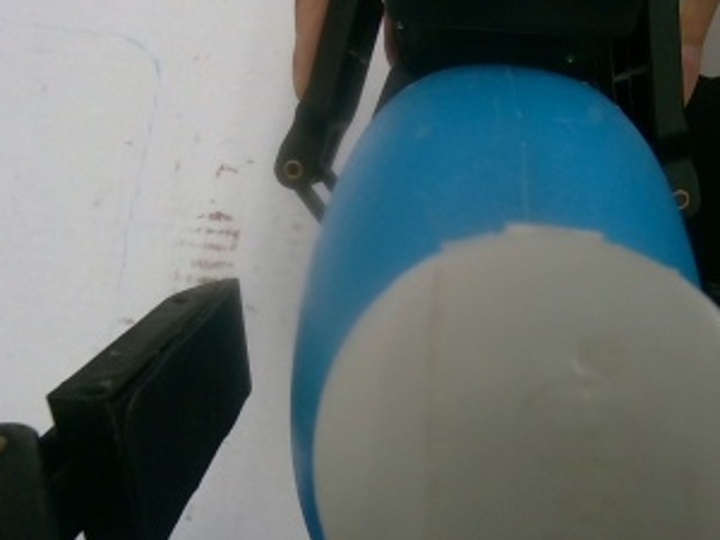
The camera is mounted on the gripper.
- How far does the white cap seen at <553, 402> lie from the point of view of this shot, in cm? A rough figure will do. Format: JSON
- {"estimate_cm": 4}
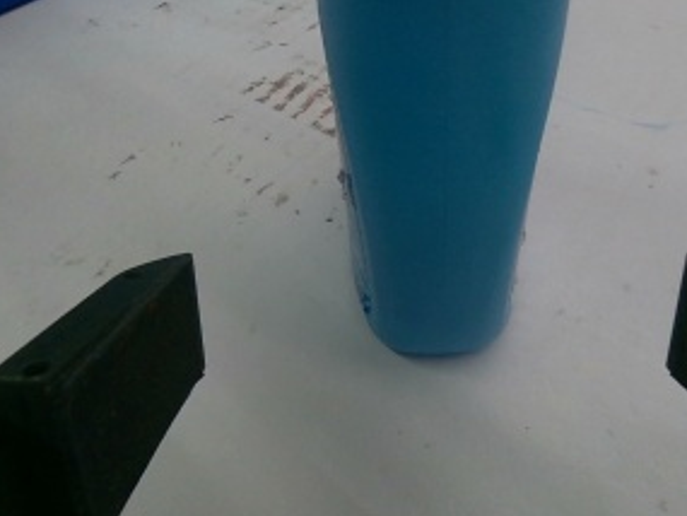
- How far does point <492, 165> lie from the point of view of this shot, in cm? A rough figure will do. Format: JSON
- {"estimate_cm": 10}
